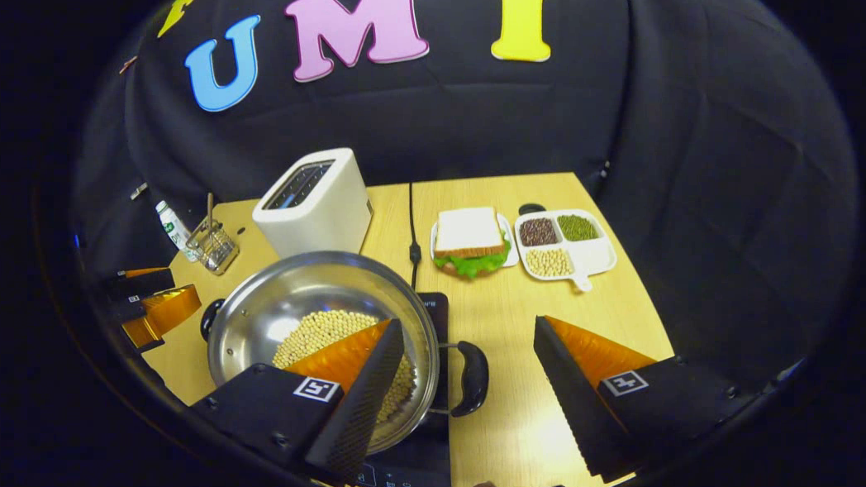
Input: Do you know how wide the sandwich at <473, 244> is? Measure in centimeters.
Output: 10.8cm
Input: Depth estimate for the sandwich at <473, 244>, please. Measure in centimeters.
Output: 37.7cm
